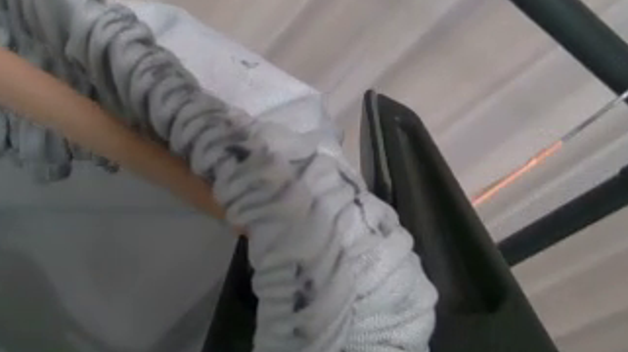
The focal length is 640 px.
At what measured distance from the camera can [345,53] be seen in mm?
1112

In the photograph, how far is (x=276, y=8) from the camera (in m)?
1.065

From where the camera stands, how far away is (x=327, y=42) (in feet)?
3.611

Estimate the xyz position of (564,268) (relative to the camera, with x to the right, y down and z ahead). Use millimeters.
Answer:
(543, 200, 1409)

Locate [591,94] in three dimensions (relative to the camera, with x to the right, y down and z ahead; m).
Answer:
(0.478, -0.141, 1.099)

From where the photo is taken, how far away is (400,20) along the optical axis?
3.451 feet

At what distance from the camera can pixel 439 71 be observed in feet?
3.666

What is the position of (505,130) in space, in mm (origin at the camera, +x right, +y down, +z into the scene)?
(356, -87, 1191)

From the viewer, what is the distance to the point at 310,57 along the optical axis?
112.8 centimetres

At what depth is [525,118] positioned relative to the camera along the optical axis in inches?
45.90

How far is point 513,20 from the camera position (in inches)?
40.52

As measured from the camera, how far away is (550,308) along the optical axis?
149.3 centimetres

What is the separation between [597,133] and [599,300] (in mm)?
501
